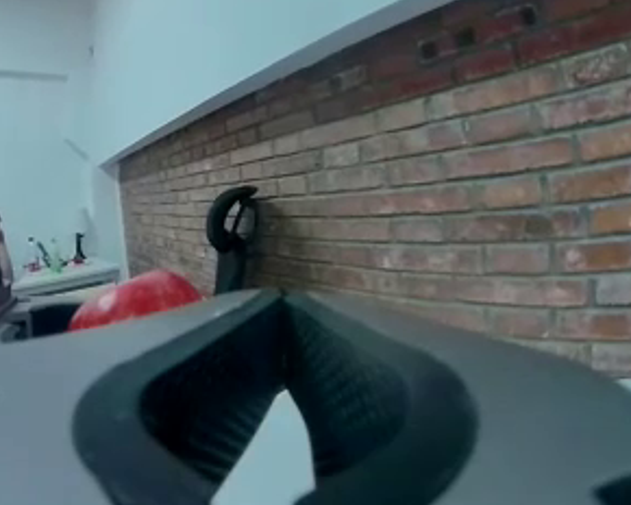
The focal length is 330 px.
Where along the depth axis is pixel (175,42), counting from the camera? 91 cm.
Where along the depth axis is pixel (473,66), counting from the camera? 49 cm.
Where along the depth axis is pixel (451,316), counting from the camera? 65 cm.
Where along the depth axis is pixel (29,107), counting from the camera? 158 cm.
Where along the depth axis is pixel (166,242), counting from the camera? 155 cm.
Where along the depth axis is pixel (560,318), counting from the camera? 52 cm.
